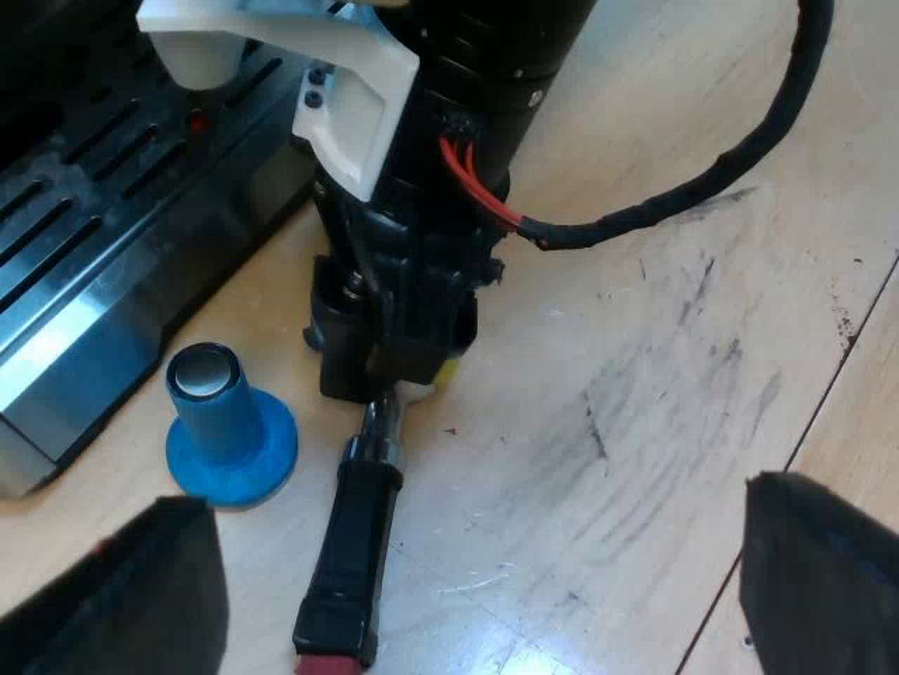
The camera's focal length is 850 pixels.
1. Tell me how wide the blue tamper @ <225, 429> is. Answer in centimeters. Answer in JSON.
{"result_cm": 4.8}
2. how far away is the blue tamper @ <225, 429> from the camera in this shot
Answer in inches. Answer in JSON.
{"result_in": 11.9}
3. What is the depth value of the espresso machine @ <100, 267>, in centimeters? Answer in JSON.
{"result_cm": 32.2}
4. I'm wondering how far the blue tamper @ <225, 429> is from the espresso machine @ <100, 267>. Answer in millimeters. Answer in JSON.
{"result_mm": 81}
